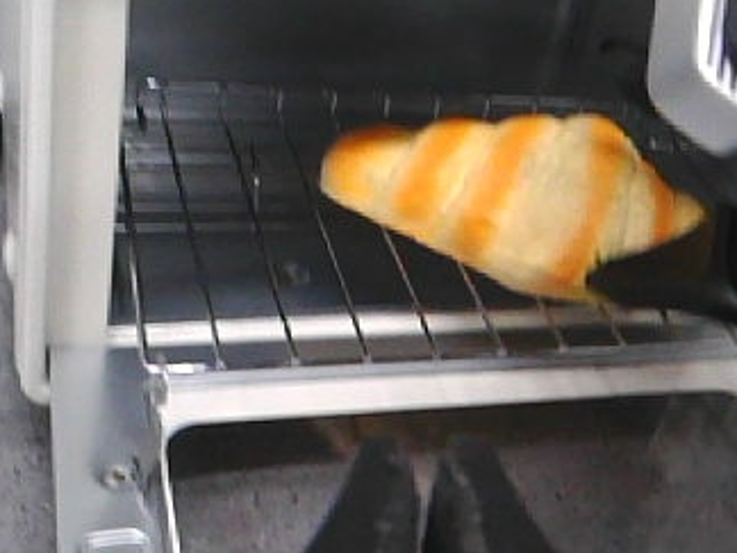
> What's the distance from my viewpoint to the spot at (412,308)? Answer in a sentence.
The spot at (412,308) sits 43.7 cm from the camera.
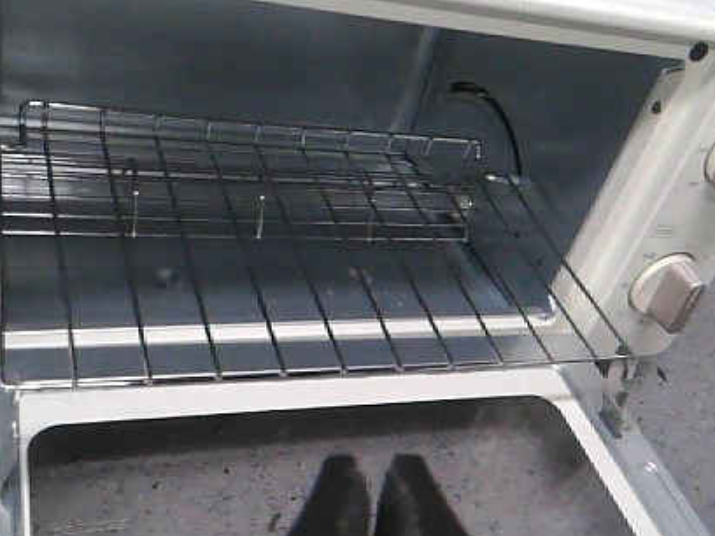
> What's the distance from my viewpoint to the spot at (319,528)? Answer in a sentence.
The spot at (319,528) sits 9.0 cm from the camera.
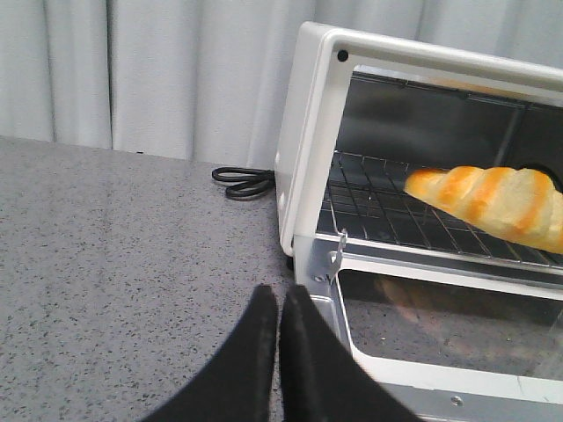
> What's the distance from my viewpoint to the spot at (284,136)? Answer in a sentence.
The spot at (284,136) sits 48.1 cm from the camera.
